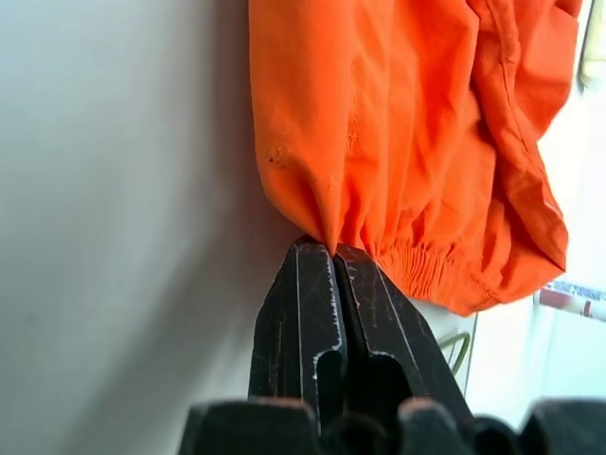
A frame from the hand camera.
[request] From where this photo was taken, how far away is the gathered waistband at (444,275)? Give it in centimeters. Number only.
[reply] 17
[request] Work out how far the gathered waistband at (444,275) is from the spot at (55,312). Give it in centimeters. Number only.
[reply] 15
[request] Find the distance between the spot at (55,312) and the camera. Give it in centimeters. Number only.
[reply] 8
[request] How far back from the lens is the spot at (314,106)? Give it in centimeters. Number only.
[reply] 8
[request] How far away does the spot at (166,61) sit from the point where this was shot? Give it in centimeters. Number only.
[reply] 8
